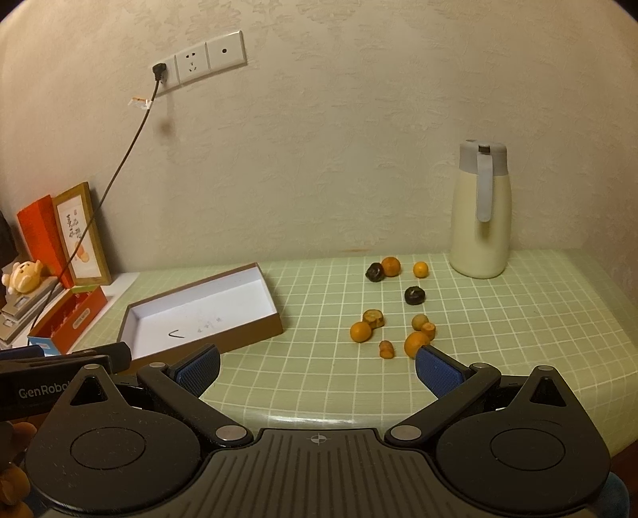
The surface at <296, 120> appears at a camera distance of 59 cm.
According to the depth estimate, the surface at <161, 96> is 58 cm from the camera.
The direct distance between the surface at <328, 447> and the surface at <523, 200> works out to 76 cm.
